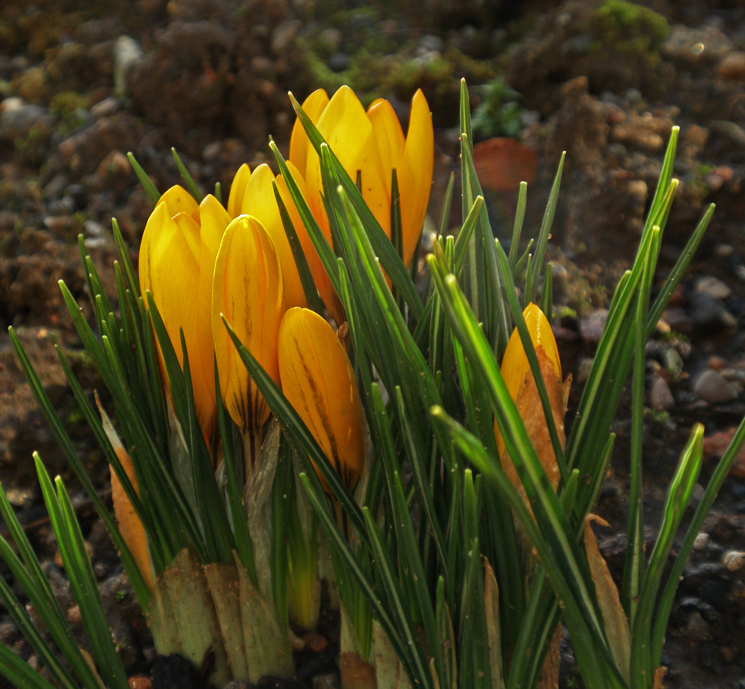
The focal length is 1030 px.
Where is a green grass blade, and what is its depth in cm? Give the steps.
Location: (660, 558)
Edge pixels: (631, 685), (696, 424)
Apparent size = √((696 − 631)² + (685 − 424)²) = 269 px
True size ≈ 3.6 cm
Depth = focal length × true size / apparent size = 1030 × 3.6 / 269 = 13.8 cm
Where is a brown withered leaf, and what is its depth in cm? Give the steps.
Location: (609, 599)
Edge pixels: (588, 515), (628, 680)
Apparent size = √((628 − 588)² + (680 − 515)²) = 170 px
True size ≈ 2.5 cm
Depth = focal length × true size / apparent size = 1030 × 2.5 / 170 = 15.1 cm
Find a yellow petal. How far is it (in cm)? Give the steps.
Location: (203, 305)
Edge pixels: (208, 446), (210, 194)
Apparent size = √((210 − 208)² + (446 − 194)²) = 252 px
True size ≈ 4.0 cm
Depth = focal length × true size / apparent size = 1030 × 4.0 / 252 = 16.3 cm
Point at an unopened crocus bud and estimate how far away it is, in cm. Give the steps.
Location: (186, 284)
Edge pixels: (175, 186), (208, 445)
Apparent size = √((208 − 175)² + (445 − 186)²) = 261 px
True size ≈ 4.2 cm
Depth = focal length × true size / apparent size = 1030 × 4.2 / 261 = 16.6 cm
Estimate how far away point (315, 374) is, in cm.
15.6
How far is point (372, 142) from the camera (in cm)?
17.1
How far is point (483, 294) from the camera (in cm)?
16.9
